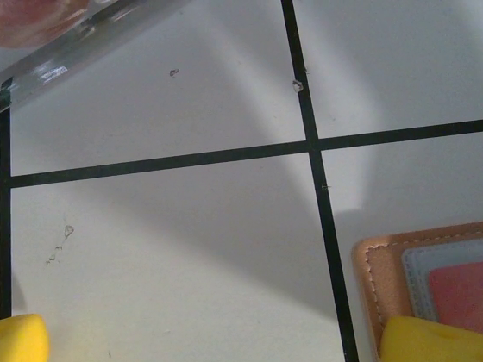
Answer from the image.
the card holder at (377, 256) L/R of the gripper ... right
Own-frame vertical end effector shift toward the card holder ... up
